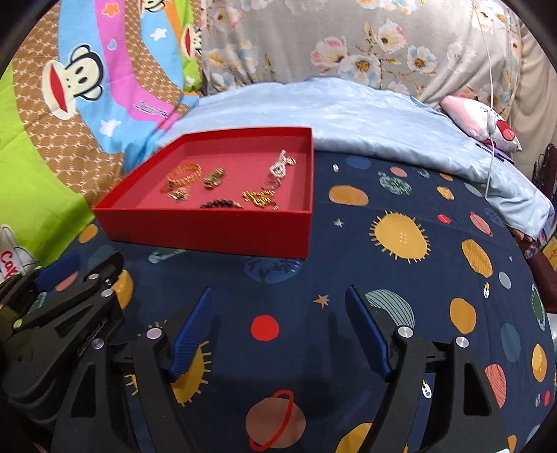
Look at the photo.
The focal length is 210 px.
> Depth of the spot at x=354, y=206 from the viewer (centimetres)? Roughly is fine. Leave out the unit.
24
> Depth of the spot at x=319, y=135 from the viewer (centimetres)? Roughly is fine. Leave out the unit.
34
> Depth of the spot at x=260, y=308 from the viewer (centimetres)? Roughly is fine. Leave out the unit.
15
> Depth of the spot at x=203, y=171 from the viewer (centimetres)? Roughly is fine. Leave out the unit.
31
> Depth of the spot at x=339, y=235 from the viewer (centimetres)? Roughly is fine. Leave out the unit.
20
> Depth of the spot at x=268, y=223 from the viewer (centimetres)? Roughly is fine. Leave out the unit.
16
